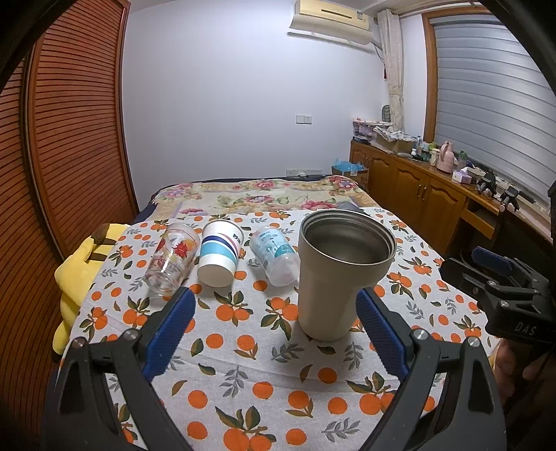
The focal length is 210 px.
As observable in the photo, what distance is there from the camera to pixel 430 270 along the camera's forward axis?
328 mm

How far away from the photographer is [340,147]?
2.285 meters

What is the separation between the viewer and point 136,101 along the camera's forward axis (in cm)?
152.9

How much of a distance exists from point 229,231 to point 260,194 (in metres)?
0.989

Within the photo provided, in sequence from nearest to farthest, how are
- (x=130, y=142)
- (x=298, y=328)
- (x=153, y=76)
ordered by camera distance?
(x=298, y=328)
(x=153, y=76)
(x=130, y=142)

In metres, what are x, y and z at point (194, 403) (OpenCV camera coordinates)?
(-0.083, 0.174, 0.149)

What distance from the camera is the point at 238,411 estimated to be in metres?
0.149

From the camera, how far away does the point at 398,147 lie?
1566 mm

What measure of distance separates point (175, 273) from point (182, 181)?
214.1cm

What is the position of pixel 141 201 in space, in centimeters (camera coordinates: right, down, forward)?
(-157.5, -33.6, 210.7)

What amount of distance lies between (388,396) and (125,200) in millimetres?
1383

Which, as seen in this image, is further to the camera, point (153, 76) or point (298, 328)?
point (153, 76)

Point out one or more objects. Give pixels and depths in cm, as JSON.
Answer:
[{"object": "table", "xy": [243, 347], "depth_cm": 21.6}]

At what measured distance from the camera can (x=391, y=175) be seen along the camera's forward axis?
5.441ft

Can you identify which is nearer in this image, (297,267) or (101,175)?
(297,267)

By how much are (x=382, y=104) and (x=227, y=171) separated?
2061 millimetres

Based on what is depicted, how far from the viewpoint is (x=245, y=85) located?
5.709ft

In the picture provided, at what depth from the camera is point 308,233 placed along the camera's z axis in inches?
7.88
